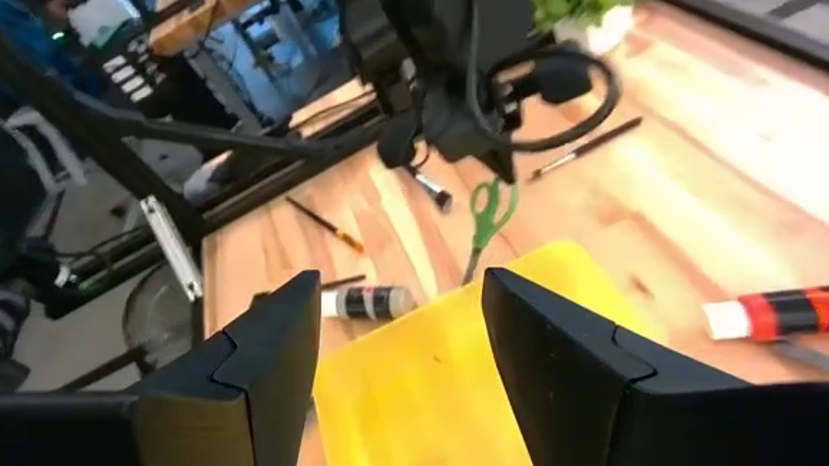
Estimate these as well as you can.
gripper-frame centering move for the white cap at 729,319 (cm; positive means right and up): (25.4, -13.5)
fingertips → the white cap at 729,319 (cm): 34.7
